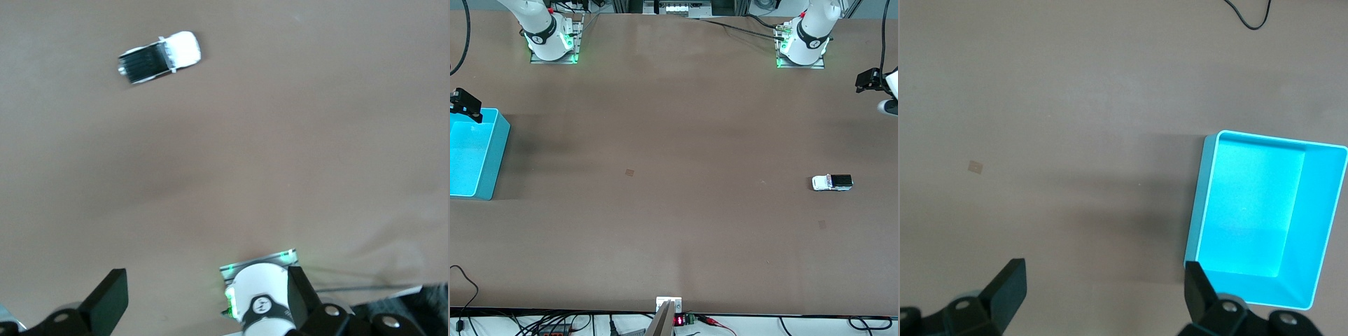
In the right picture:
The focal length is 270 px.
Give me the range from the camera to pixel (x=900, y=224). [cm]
58.9
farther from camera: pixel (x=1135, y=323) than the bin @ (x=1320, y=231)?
Yes.
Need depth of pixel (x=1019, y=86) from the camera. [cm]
55.4
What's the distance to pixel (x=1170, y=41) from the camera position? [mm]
546
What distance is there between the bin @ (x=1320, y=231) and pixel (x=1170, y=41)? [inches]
18.6
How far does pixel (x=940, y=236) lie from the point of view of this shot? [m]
0.593
